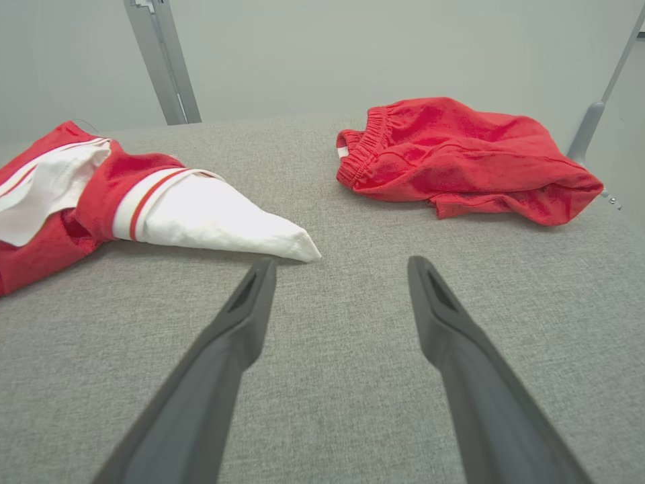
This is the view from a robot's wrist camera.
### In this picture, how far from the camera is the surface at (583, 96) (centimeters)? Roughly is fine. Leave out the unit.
75

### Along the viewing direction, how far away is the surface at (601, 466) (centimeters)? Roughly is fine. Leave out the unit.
15

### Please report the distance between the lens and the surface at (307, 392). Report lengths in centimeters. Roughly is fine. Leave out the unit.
17

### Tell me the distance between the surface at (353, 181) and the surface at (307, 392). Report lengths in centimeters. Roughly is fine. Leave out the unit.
16

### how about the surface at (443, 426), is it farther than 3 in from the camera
Yes.

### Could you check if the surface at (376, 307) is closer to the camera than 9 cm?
No.

